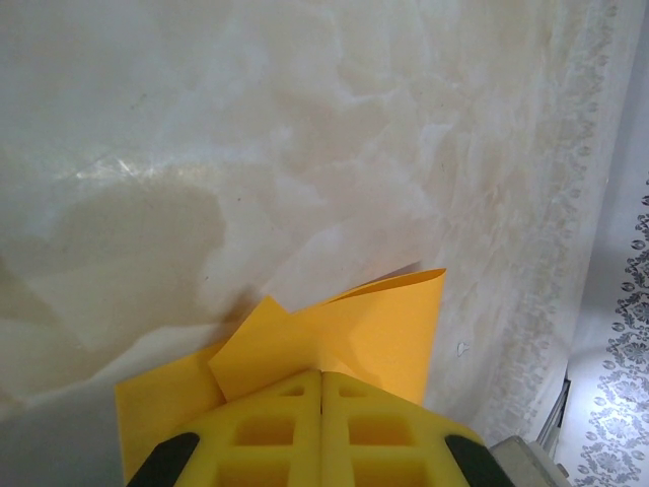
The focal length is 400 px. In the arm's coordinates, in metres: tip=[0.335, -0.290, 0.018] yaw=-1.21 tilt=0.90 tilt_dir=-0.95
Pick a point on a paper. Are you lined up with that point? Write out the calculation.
Paper: pixel (381, 325)
Where the gripper would land, going straight down: (307, 385)
Offset right in the picture: about 0.028 m
Offset up in the picture: about 0.008 m
Picture right, in the arm's axes = (cos(yaw), sin(yaw)) = (cos(-1.21), sin(-1.21)) = (0.353, -0.936)
Picture up, in the arm's axes = (-sin(yaw), cos(yaw)) = (0.936, 0.353)
Move = offset right * picture right + offset up * picture up = 0.028 * (0.353, -0.936) + 0.008 * (0.936, 0.353) = (0.017, -0.023) m
New position = tip + move = (0.335, -0.290) + (0.017, -0.023) = (0.352, -0.313) m
Length of the move = sqrt(0.017^2 + (-0.023)^2) = 0.029 m
Lined up (within 0.02 m)? 0.029 >= 0.02, so no
